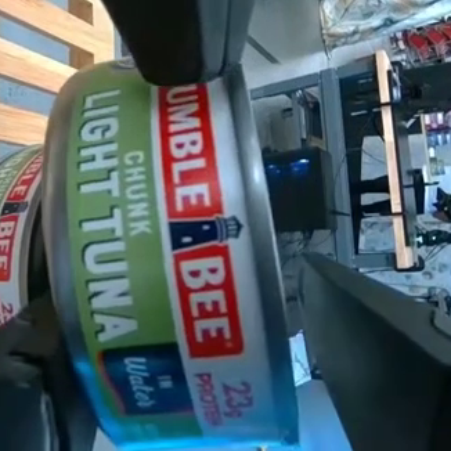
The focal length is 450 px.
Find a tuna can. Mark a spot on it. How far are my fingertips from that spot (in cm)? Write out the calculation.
Where the fingertips would meet: at (203, 278), depth ≈ 10.9 cm
Tuna can: at (157, 222), depth ≈ 7.6 cm
Forward = object depth - fingertip depth = 7.6 - 10.9 = -3.3 cm
Right of the fingertips ≈ -1.1 cm
Down from the fingertips ≈ -1.5 cm
Straight-line distance = √(forward² + right² + down²) = √((-3.3)² + (-1.1)² + (-1.5)²) = 3.8 cm
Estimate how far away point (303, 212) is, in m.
2.781
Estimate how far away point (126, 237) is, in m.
0.077
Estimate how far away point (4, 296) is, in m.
0.117
